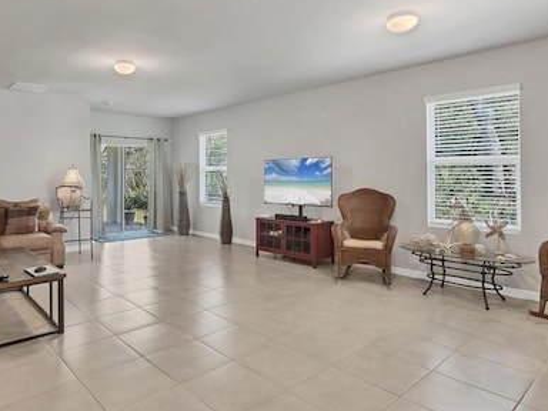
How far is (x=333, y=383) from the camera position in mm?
2431

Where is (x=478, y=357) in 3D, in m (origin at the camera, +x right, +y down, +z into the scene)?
(1.33, 1.00, 2.92)

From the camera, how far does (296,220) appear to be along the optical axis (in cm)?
564

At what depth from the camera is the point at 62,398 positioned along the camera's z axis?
204 centimetres

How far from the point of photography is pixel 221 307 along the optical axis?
11.8ft

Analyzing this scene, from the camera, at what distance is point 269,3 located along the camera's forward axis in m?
2.79

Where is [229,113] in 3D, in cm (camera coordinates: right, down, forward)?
(-87, -175, 700)

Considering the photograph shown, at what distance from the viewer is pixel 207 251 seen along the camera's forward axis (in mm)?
6216

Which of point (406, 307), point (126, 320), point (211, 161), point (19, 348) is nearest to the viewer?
point (19, 348)

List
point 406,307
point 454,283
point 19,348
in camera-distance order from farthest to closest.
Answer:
point 454,283
point 406,307
point 19,348

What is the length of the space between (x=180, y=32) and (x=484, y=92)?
3211 mm

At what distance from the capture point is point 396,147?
496cm

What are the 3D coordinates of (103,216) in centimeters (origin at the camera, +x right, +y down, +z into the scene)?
(-346, 21, 731)

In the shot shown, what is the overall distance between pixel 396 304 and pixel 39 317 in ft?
10.7

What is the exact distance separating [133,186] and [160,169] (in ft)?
2.37

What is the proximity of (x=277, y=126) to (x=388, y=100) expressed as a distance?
6.11ft

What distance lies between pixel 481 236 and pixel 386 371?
2.43 metres

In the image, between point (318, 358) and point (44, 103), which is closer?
point (318, 358)

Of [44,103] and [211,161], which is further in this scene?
[211,161]

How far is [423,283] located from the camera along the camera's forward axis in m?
4.79

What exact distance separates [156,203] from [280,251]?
3601mm

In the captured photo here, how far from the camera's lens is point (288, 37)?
3.54 meters
